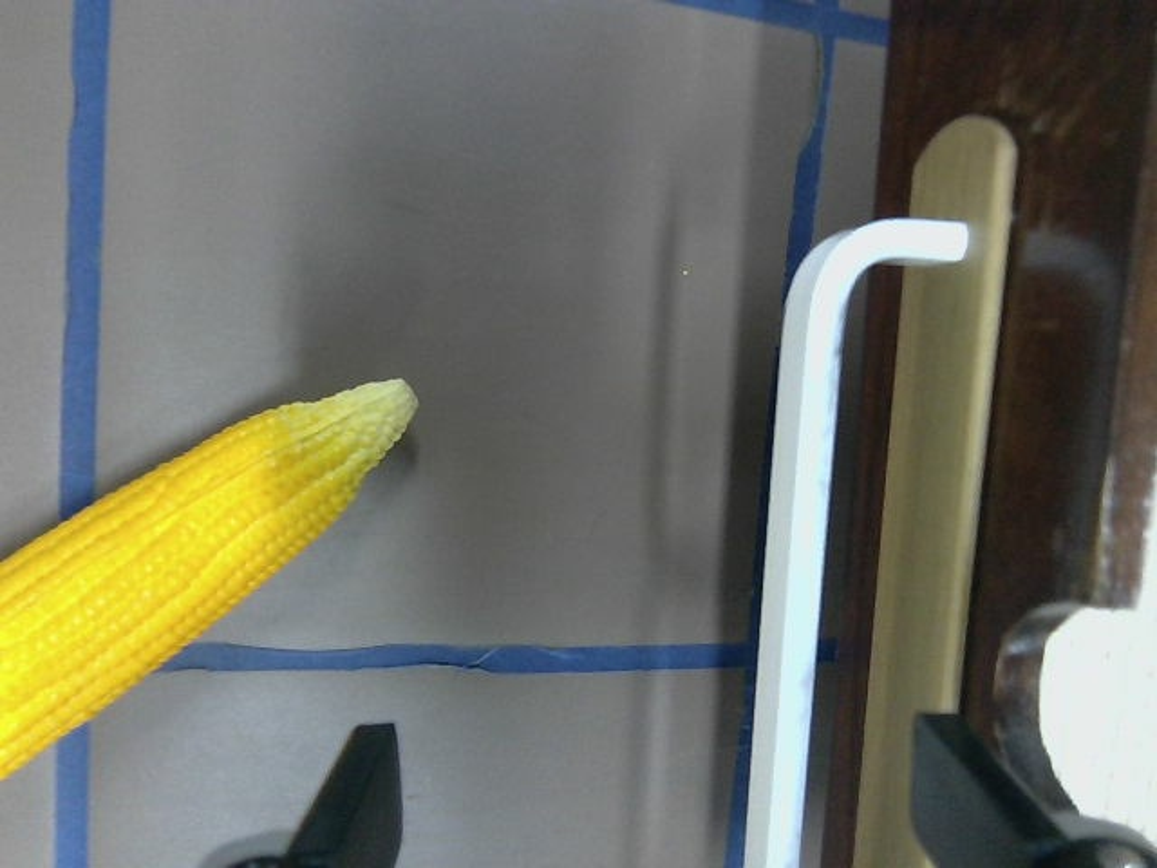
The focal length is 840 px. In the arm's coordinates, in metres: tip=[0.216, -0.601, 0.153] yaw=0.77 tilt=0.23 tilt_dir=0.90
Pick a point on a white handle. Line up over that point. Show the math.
White handle: at (834, 266)
Where the gripper would land: (527, 563)
Offset right in the image ≈ 0.038 m
Offset up in the image ≈ 0.089 m
Image right, in the arm's axes = (cos(yaw), sin(yaw)) = (cos(0.77), sin(0.77)) = (0.718, 0.696)
Image up, in the arm's axes = (-sin(yaw), cos(yaw)) = (-0.696, 0.718)
Move = offset right * image right + offset up * image up = 0.038 * (0.718, 0.696) + 0.089 * (-0.696, 0.718) = (-0.035, 0.090) m
New position = tip + move = (0.216, -0.601) + (-0.035, 0.090) = (0.181, -0.511) m
Length of the move = sqrt((-0.035)^2 + 0.090^2) = 0.097 m
Already lined up (within 0.02 m)? 0.097 >= 0.02, so no
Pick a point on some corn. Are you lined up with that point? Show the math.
Corn: at (105, 595)
Where the gripper would land: (527, 563)
Offset right in the image ≈ -0.125 m
Offset up in the image ≈ 0.012 m (measured parallel to the ground, though from here the point appears below the landing spot)
Image right, in the arm's axes = (cos(yaw), sin(yaw)) = (cos(0.77), sin(0.77)) = (0.718, 0.696)
Image up, in the arm's axes = (-sin(yaw), cos(yaw)) = (-0.696, 0.718)
Move = offset right * image right + offset up * image up = -0.125 * (0.718, 0.696) + 0.012 * (-0.696, 0.718) = (-0.098, -0.078) m
New position = tip + move = (0.216, -0.601) + (-0.098, -0.078) = (0.118, -0.679) m
Length of the move = sqrt((-0.098)^2 + (-0.078)^2) = 0.125 m
Lined up (within 0.02 m)? 0.125 >= 0.02, so no
